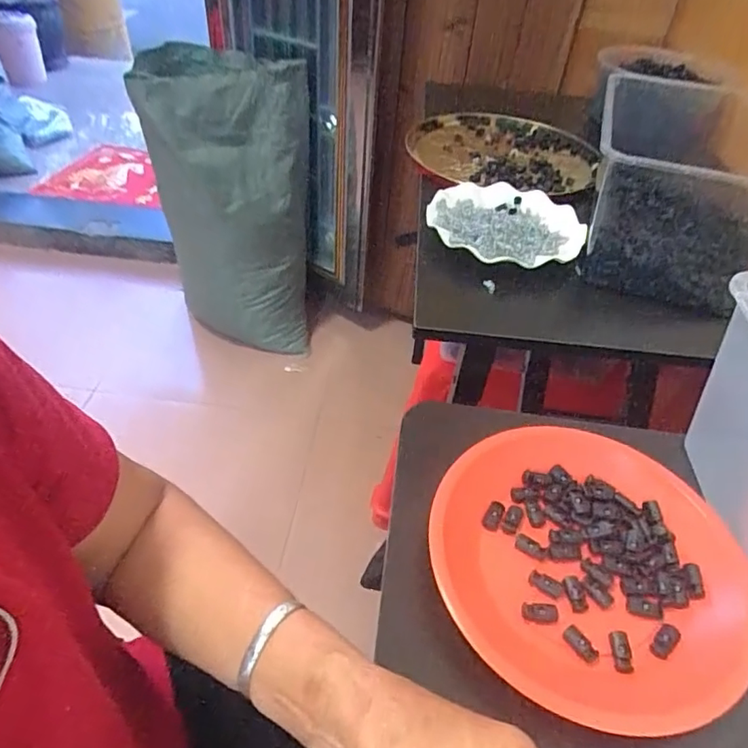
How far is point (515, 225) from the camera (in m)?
0.646
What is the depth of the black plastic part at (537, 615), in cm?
32.9
